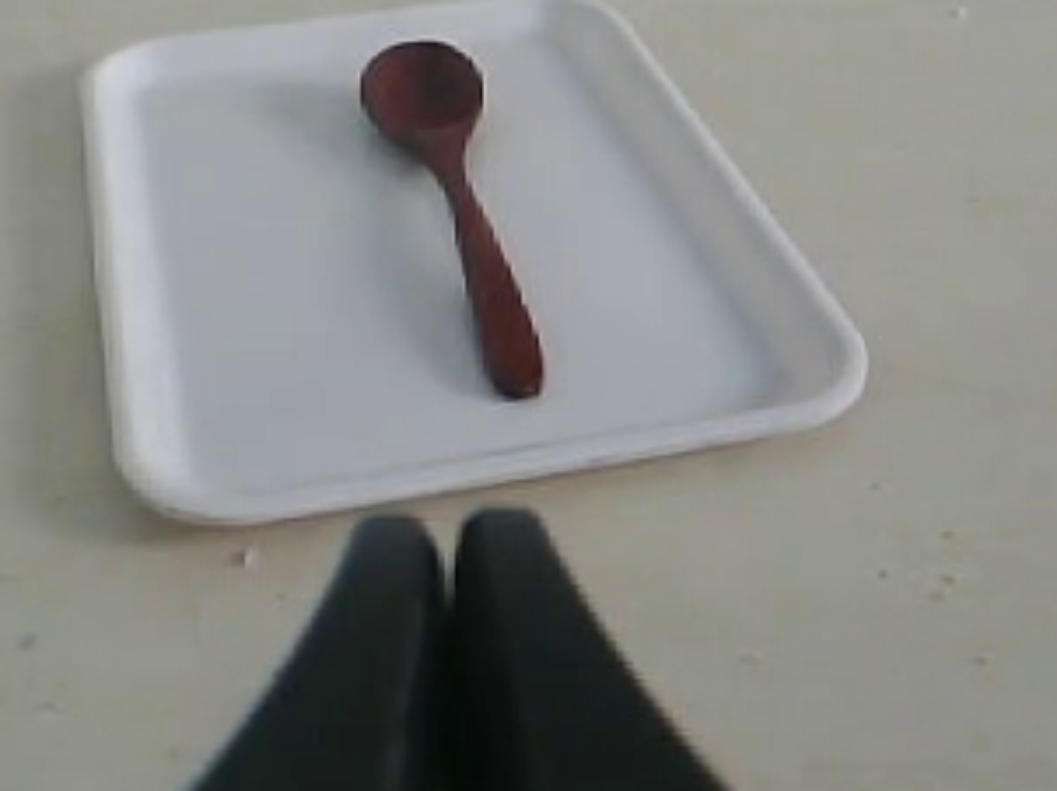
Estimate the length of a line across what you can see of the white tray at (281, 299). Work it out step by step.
True size ≈ 19.7 cm
Opposite edges: (101, 296), (755, 199)
Size in the image = √((755 − 101)² + (296 − 199)²) = 661 px
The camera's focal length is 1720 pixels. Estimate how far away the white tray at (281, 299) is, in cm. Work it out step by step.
Depth = focal length × true size / size in the image = 1720 × 19.7 / 661 = 51.3 cm
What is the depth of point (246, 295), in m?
0.498
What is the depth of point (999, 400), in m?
0.453
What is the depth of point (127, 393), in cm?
45.0
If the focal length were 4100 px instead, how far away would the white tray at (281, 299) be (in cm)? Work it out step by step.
Depth = focal length × true size / size in the image = 4100 × 19.7 / 661 = 122.2 cm
